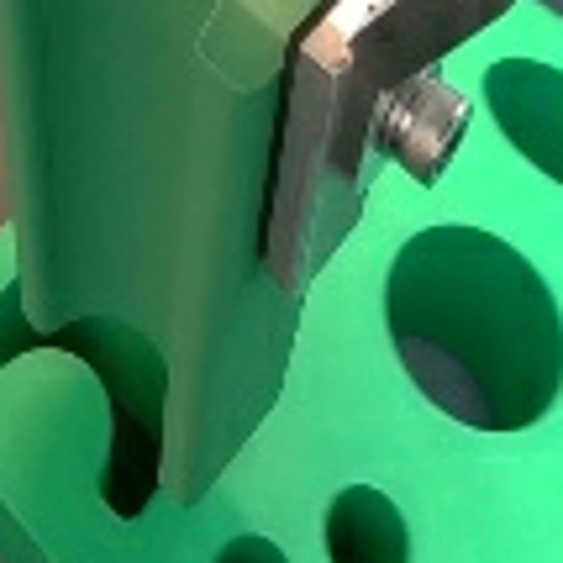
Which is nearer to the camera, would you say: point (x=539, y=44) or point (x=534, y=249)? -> point (x=534, y=249)
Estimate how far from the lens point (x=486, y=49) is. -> 30.3 centimetres
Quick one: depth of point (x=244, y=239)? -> 13.0 centimetres
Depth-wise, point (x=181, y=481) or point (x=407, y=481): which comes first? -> point (x=181, y=481)
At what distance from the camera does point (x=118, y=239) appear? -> 17.2 centimetres
